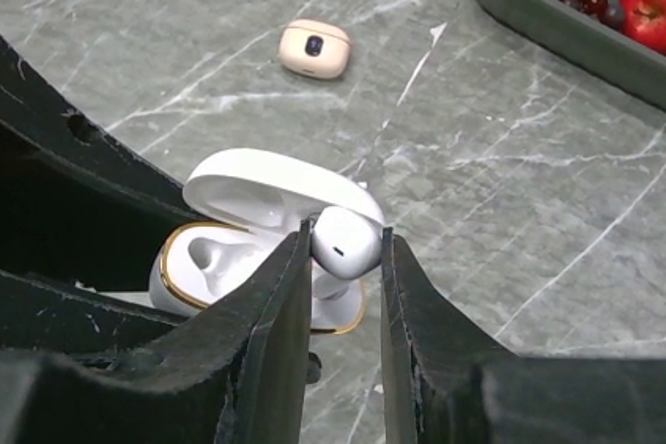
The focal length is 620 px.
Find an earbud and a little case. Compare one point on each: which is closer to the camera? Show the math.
Earbud: at (351, 244), depth ≈ 13.8 cm
Little case: at (317, 49), depth ≈ 47.2 cm
Compare the depths: 13.8 < 47.2
Closer to the camera: earbud
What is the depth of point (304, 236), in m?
0.14
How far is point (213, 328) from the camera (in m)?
0.09
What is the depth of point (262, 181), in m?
0.15
